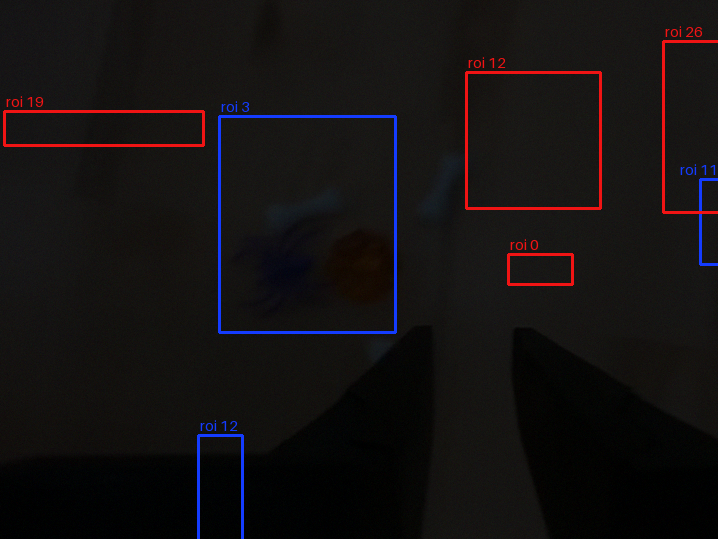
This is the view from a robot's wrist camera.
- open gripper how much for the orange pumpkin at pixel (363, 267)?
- 2.4 centimeters
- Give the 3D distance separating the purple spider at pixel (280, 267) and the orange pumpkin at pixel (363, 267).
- 2.6 centimeters
